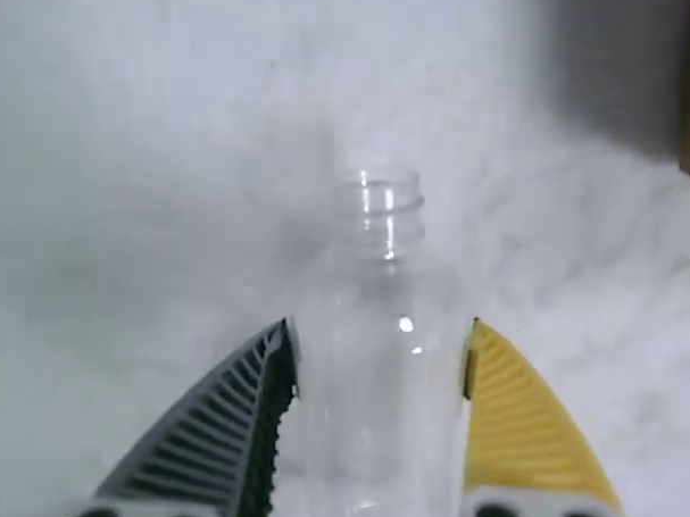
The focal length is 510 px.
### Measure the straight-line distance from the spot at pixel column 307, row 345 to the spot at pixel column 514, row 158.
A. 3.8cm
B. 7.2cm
B.

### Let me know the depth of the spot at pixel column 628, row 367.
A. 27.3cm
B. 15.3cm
B.

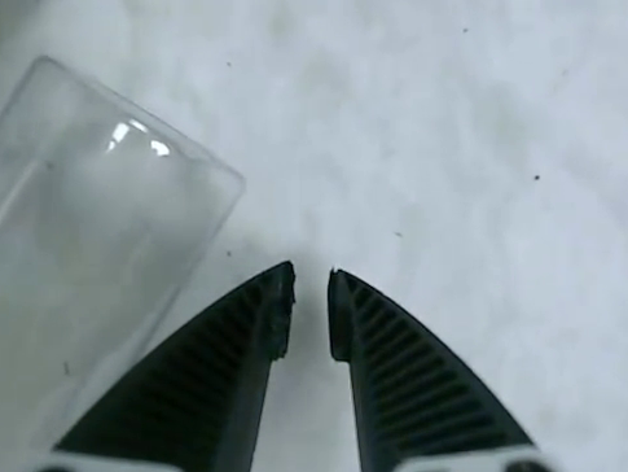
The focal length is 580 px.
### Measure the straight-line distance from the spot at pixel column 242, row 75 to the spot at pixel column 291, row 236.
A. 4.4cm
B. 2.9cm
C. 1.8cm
A.

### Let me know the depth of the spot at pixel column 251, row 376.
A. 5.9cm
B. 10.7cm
B.

